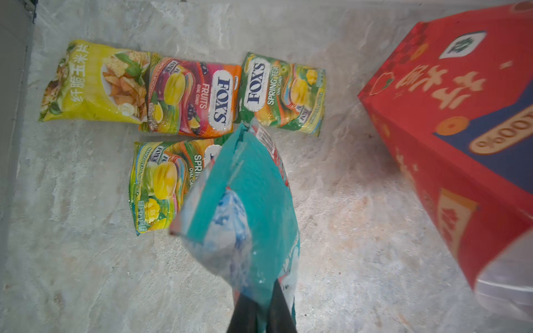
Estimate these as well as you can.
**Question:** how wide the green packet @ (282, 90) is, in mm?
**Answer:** around 142 mm

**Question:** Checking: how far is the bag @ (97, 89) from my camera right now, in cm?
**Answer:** around 26.3 cm

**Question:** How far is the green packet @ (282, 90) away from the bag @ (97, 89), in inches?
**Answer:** around 10.6 in

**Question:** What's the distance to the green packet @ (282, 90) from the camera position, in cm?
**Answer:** around 30.1 cm

